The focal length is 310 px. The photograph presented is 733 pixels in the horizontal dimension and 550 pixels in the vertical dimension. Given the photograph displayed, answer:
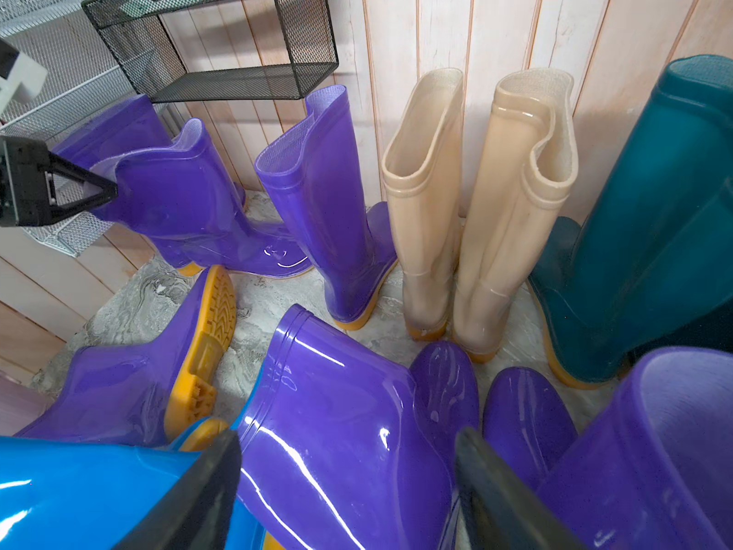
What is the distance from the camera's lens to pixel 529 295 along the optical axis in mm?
452

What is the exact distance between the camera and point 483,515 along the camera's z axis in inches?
2.67

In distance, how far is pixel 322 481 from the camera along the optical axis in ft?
0.761

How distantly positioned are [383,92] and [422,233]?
35.1 cm

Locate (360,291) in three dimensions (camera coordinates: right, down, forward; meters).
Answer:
(-0.010, 0.021, 0.444)

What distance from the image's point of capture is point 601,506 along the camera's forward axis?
0.141m

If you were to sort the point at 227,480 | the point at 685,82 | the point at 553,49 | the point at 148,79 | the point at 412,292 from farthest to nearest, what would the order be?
the point at 148,79, the point at 553,49, the point at 412,292, the point at 685,82, the point at 227,480

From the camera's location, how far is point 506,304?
31.4cm

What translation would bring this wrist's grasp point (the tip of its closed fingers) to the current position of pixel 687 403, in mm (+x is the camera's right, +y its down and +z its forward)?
(122, -6, 24)

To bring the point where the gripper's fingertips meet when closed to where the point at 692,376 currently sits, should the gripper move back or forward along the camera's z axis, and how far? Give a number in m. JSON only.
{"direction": "forward", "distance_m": 0.026}

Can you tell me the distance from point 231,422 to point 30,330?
1.487 ft

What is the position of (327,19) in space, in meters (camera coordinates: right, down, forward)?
(-0.058, -0.348, 0.444)

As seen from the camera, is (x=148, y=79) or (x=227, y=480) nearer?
(x=227, y=480)

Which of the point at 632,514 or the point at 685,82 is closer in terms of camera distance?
the point at 632,514

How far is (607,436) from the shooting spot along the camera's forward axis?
13.4 cm

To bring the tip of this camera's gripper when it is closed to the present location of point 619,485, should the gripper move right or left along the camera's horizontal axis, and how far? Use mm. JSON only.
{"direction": "right", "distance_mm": 104}

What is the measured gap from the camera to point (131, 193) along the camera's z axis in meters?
0.359

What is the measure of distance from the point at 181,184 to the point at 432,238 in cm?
33.3

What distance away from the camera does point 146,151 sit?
0.347 metres

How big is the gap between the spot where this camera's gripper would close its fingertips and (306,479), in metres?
0.173

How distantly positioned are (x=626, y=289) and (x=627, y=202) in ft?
0.229

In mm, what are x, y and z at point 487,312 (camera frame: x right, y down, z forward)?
(124, 36, 327)

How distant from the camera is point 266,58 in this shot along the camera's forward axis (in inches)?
20.70

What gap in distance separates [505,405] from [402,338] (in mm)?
157

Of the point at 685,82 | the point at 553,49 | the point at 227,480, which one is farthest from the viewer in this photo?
the point at 553,49

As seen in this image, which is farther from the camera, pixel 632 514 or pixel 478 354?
pixel 478 354

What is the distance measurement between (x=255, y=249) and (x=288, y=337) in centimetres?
33.8
